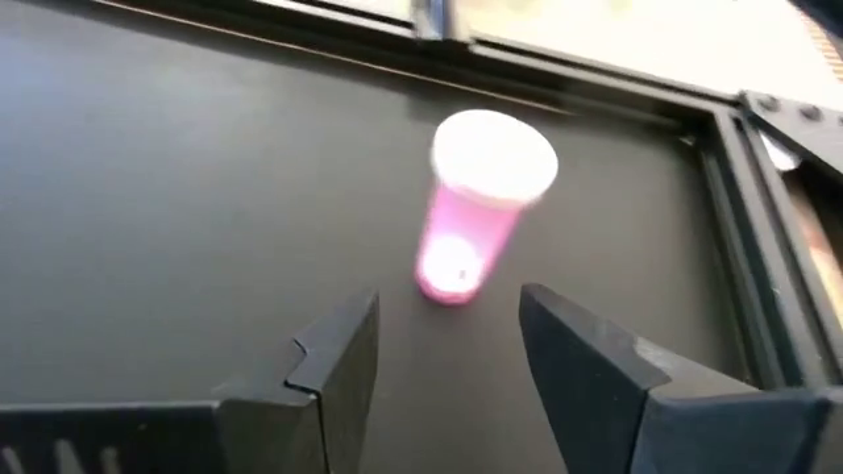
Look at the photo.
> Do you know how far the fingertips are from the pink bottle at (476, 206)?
About 2.8 centimeters from the pink bottle at (476, 206).
